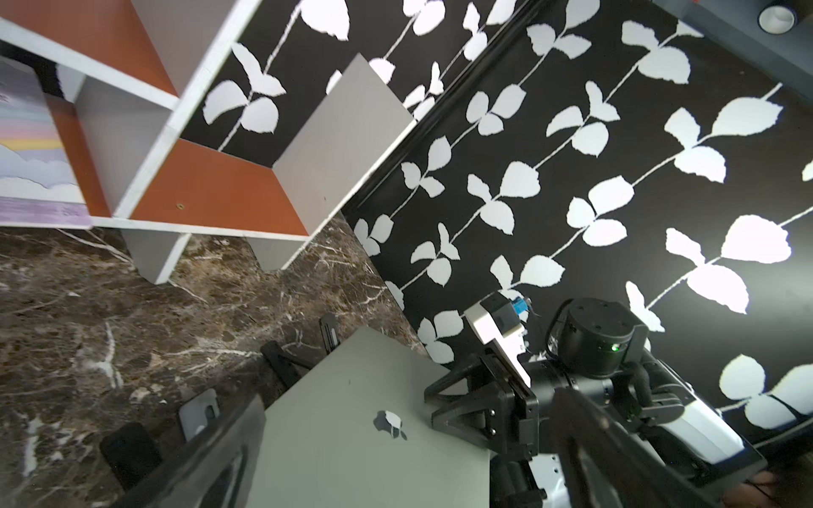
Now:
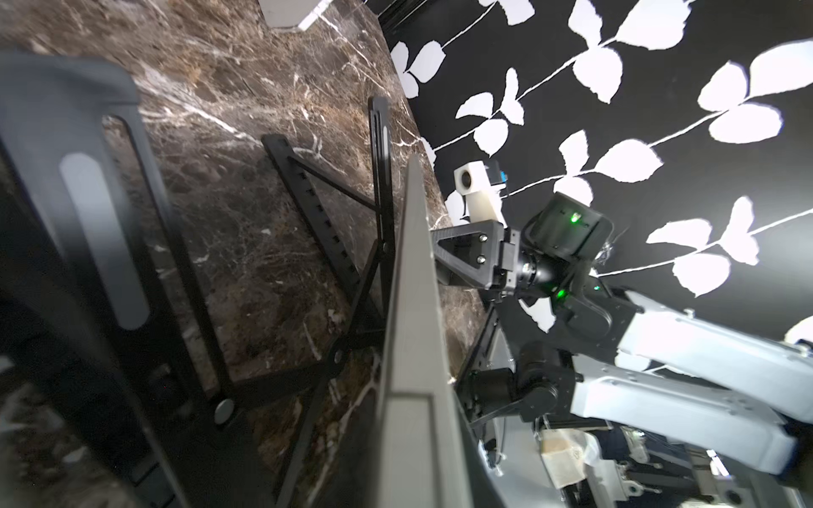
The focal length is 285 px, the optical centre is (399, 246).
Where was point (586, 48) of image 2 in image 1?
[484, 203]
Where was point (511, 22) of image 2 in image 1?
[431, 196]
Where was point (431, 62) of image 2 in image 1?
[384, 228]
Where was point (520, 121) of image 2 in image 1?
[457, 257]
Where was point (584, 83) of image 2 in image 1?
[491, 224]
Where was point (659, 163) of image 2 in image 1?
[562, 268]
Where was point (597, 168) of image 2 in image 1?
[522, 280]
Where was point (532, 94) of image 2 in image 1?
[460, 237]
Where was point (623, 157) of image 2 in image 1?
[537, 268]
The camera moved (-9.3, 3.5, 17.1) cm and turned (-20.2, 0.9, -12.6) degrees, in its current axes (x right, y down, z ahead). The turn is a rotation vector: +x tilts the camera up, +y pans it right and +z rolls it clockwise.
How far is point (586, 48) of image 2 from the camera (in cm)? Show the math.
Match in image 1: (484, 203)
Lens distortion: small, but non-square pixels can throw off triangulation
Depth ≈ 57.1 cm
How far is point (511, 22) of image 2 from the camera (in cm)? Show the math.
Match in image 1: (431, 196)
Lens distortion: small, but non-square pixels can throw off triangulation
Depth ≈ 62.1 cm
